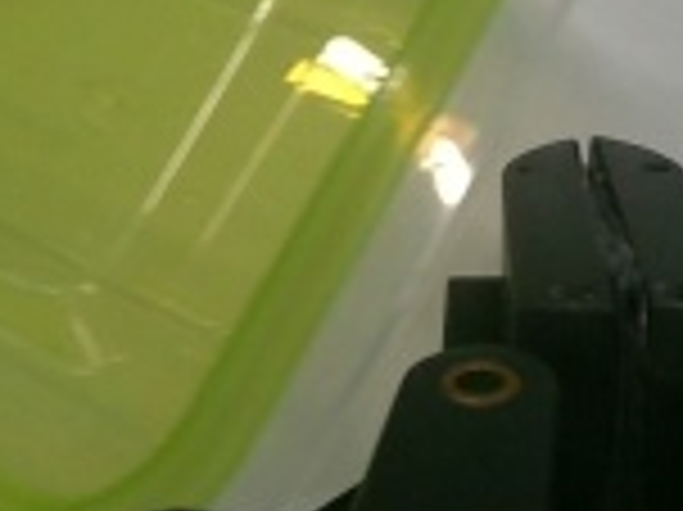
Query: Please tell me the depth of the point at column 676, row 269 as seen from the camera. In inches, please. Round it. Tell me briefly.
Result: Roughly 3 inches.
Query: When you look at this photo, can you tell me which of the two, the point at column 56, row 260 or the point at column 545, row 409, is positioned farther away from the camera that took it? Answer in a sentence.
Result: The point at column 56, row 260 is further.
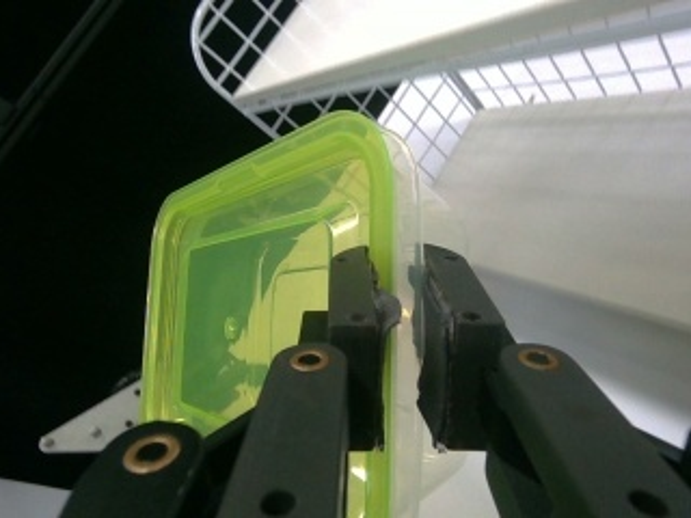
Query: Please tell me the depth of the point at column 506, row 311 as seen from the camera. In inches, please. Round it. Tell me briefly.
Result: Roughly 13 inches.
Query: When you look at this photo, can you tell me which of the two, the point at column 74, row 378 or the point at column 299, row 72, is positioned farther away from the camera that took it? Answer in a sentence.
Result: The point at column 74, row 378 is further.
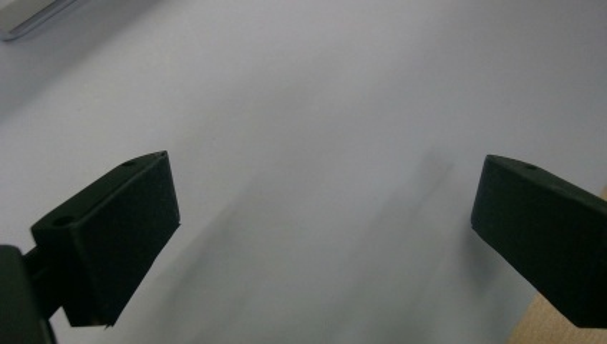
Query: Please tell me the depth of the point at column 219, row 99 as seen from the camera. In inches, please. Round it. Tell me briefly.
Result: Roughly 5 inches.
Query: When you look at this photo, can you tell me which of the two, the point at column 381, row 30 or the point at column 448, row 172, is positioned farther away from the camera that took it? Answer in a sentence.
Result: The point at column 381, row 30 is further.
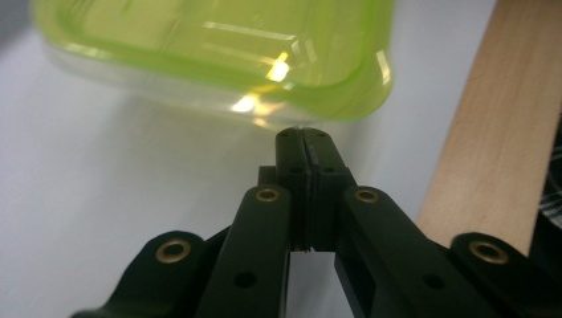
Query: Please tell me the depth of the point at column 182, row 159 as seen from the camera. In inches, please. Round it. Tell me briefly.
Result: Roughly 5 inches.
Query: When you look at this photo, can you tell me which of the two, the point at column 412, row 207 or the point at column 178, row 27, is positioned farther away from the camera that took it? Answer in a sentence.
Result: The point at column 178, row 27 is further.
